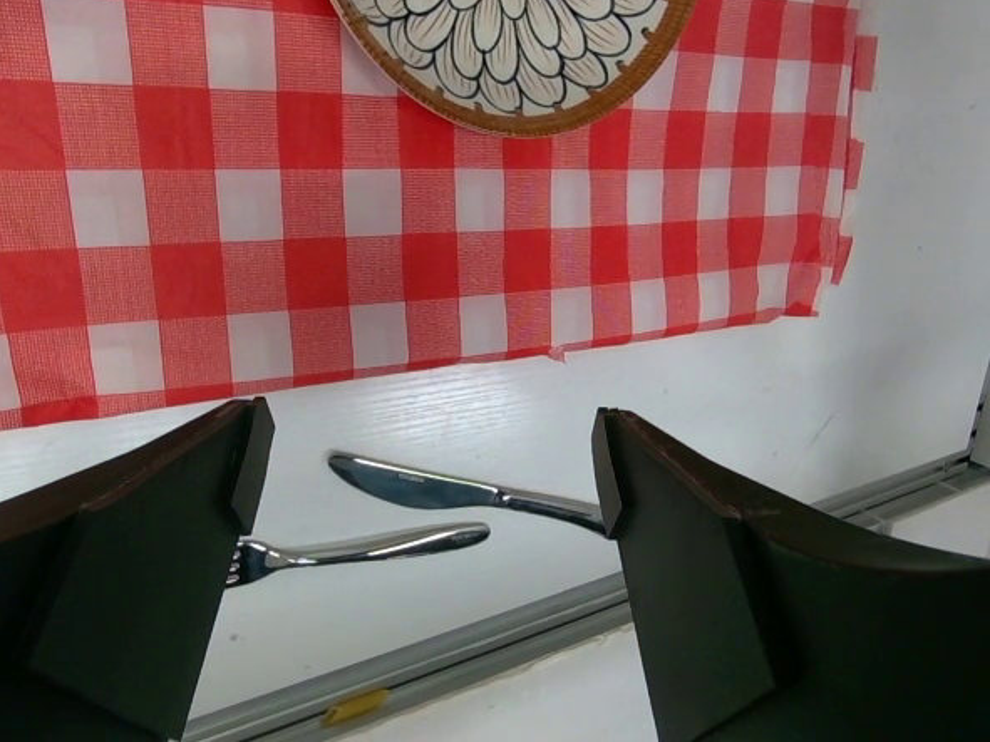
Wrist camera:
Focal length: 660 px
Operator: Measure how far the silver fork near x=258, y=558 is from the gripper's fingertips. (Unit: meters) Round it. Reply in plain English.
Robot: The silver fork near x=258, y=558 is 0.24 metres away.
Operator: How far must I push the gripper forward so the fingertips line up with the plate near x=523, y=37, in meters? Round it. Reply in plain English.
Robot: Looks like 0.24 metres.
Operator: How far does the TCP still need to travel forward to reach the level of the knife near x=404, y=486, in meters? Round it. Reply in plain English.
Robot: The knife near x=404, y=486: 0.09 metres.
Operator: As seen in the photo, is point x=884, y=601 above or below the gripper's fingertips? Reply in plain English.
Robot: In the photo, point x=884, y=601 is below the gripper's fingertips.
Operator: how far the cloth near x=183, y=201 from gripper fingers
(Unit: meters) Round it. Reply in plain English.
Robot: Close to 0.19 metres.
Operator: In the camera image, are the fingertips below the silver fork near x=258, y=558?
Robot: Nope.
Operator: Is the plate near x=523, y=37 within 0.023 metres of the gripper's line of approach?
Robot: Nope.
